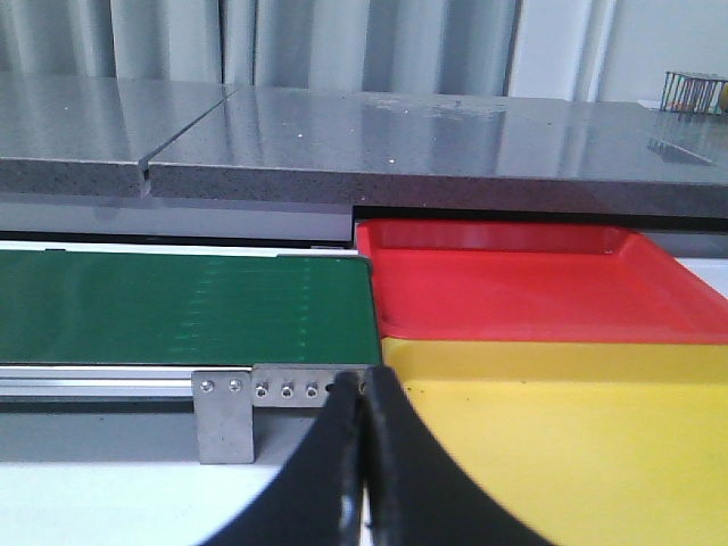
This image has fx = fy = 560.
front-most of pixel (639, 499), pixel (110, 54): Pixel (639, 499)
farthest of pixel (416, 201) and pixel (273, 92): Pixel (273, 92)
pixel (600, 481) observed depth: 0.341 meters
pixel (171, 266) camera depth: 0.432 meters
